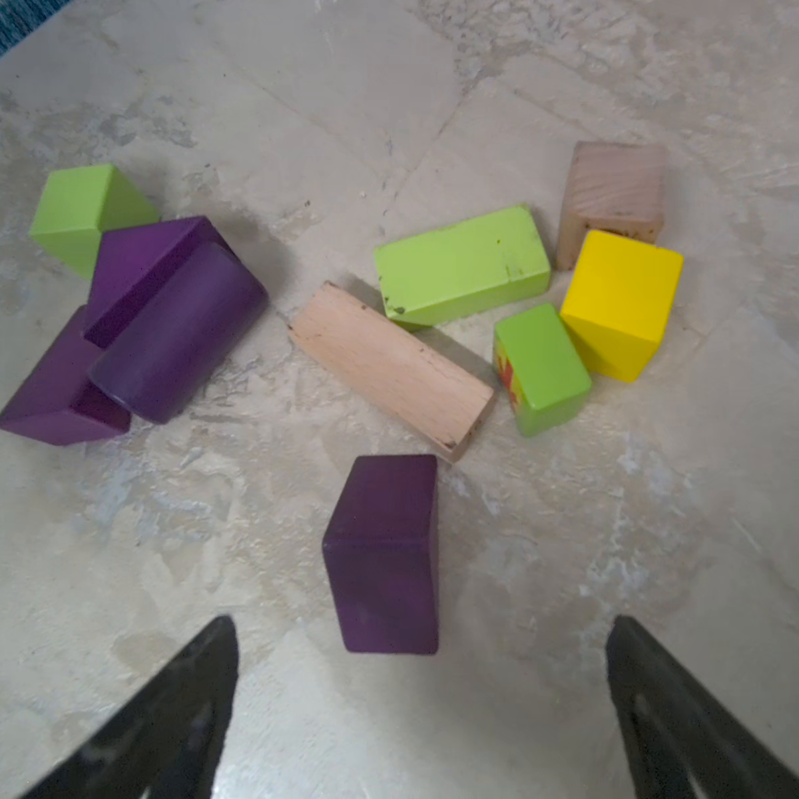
To make the purple wedge-like block located at column 379, row 536 bump the brown wooden cube located at column 614, row 173 by a sideways shove, should the shove go leftward or rightward, as the camera sees it?
A. leftward
B. rightward
Answer: B
Which should a helper touch first if told to work through the objects from right to left in this photo, the plain wooden bar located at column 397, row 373 or the purple cylinder located at column 184, row 331?
A. the plain wooden bar
B. the purple cylinder
Answer: A
In the picture, if the plain wooden bar slid a little to the right, would the sideways gap between the plain wooden bar and the brown wooden cube located at column 614, row 173 widen?
A. no
B. yes
Answer: A
Of the purple wedge-like block located at column 379, row 536 and the purple cylinder located at column 184, row 331, how many sit further right in the photo than the purple cylinder located at column 184, row 331: one or none?
A. none
B. one
Answer: B
